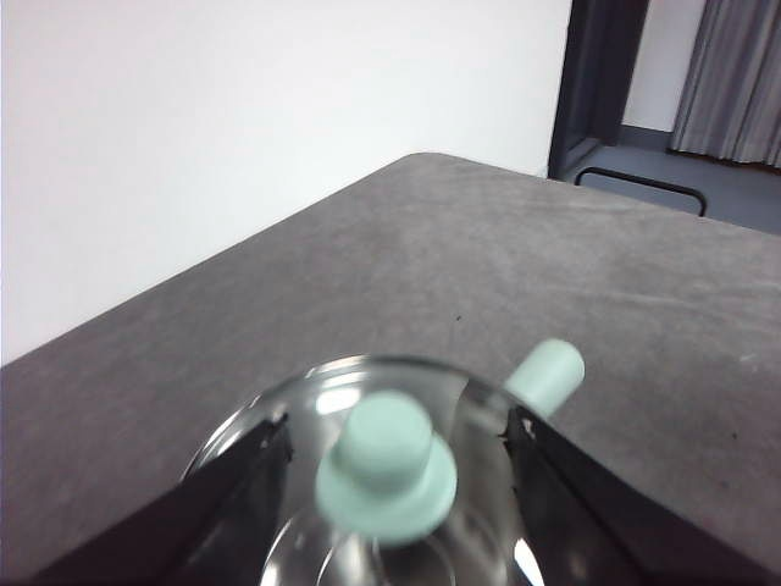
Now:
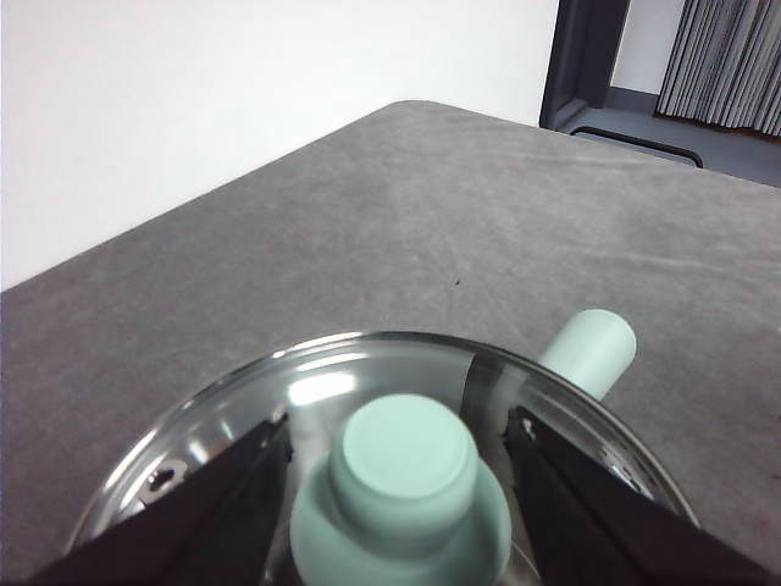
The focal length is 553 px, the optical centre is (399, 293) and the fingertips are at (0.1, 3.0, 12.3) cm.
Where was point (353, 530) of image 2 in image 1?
[354, 478]
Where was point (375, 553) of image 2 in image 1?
[367, 490]
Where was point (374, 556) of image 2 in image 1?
[367, 492]
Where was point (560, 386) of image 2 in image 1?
[512, 401]
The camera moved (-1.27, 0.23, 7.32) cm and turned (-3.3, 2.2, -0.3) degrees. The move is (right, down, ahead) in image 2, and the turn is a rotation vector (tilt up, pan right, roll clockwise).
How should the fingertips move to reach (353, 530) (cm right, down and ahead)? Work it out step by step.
Same point in image 1: (354, 478)
Lens distortion: small
Corrected for the turn = (354, 478) rotated by (3.3, -2.2, 0.3) degrees = (333, 444)
Shift in y = 444 - 530 = -86 px
Pixels from centre = 444 - 293 = 151 px
Depth = (focal length · move down - pixels from centre · move ahead) / shift = (553 · 0.23 - 151 · 7.32) / (-86) = (127.19 - 1105.32) / (-86) = -978.13 / (-86) = 11.4 cm
Right of the camera = (x - centre x) · depth / focal length = (353 - 399) · 11.4 / 553 = -0.9 cm
Down from the camera = (y - centre y) · depth / focal length = (530 - 293) · 11.4 / 553 = 4.9 cm
From the fingertips = (right, down, depth) - fingertips = (-0.9, 4.9, 11.4) - (0.1, 3.0, 12.3) = (-1.0, 1.9, -0.9) cm
If I closed now, would that point be between the fingertips? maybe
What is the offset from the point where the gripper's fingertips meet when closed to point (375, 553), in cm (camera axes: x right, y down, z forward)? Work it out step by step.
Same point in image 1: (367, 490)
Lens distortion: small
Corrected for the turn = (367, 490) rotated by (3.3, -2.2, 0.3) degrees = (345, 455)
Shift in y = 455 - 553 = -98 px
Pixels from centre = 455 - 293 = 162 px
Depth = (focal length · move down - pixels from centre · move ahead) / shift = (553 · 0.23 - 162 · 7.32) / (-98) = (127.19 - 1185.84) / (-98) = -1058.65 / (-98) = 10.8 cm
Right of the camera = (x - centre x) · depth / focal length = (375 - 399) · 10.8 / 553 = -0.5 cm
Down from the camera = (y - centre y) · depth / focal length = (553 - 293) · 10.8 / 553 = 5.1 cm
From the fingertips = (right, down, depth) - fingertips = (-0.5, 5.1, 10.8) - (0.1, 3.0, 12.3) = (-0.6, 2.1, -1.5) cm
If I closed now, would that point be between the fingertips? maybe
